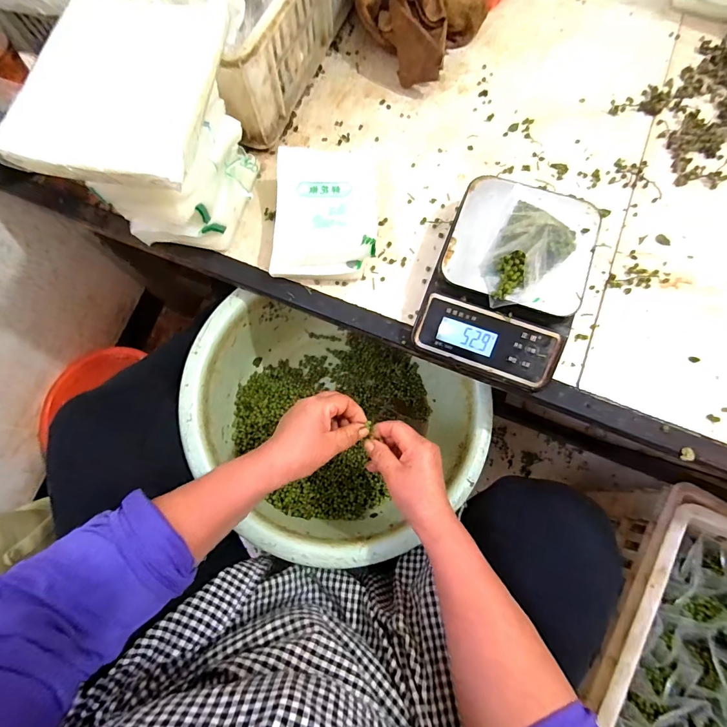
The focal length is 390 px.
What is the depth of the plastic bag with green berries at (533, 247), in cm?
38.9
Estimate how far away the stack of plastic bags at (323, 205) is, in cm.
45.8
